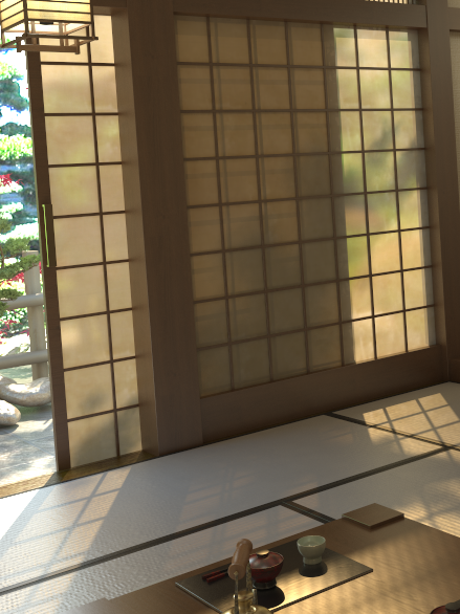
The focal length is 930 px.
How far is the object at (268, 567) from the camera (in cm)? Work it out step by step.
Opposite edges: (266, 549), (266, 589)
Physical span ≈ 9.8 cm
Apparent span = 589 − 549 = 40 px
Depth = focal length × physical span / apparent span = 930 × 9.8 / 40 = 227.8 cm
